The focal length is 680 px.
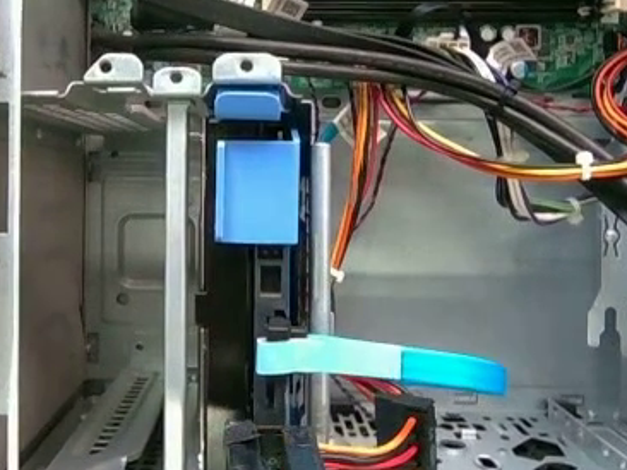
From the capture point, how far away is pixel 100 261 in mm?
322

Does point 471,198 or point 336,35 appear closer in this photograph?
point 336,35

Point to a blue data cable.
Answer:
(401, 366)

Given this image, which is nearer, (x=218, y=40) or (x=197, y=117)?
(x=197, y=117)

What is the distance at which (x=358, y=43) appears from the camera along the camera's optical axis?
0.247 meters

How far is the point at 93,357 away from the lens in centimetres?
32.2

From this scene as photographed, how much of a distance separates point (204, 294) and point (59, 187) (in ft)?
0.424

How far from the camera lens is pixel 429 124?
33.4 centimetres

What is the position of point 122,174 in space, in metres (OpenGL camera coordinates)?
(-0.093, 0.029, -0.320)

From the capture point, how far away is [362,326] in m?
0.338

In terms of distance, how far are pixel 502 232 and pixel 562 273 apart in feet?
0.114

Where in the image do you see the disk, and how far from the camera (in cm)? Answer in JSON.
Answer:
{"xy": [254, 192], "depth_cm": 17.1}

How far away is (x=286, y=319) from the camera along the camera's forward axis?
0.589 feet

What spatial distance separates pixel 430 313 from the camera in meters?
0.340

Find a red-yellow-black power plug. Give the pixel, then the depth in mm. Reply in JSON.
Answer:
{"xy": [423, 443], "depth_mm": 188}

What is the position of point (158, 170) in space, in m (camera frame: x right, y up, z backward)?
(-0.075, 0.031, -0.322)

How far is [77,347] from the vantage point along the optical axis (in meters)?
0.303

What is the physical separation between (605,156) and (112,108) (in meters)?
0.166

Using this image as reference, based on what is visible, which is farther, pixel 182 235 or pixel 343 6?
pixel 343 6

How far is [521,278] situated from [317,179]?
190mm
